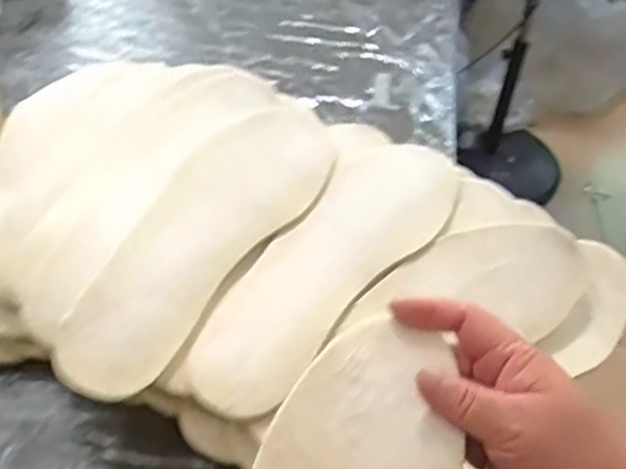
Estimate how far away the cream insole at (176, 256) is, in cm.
46.2
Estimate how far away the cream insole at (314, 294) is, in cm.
46.9
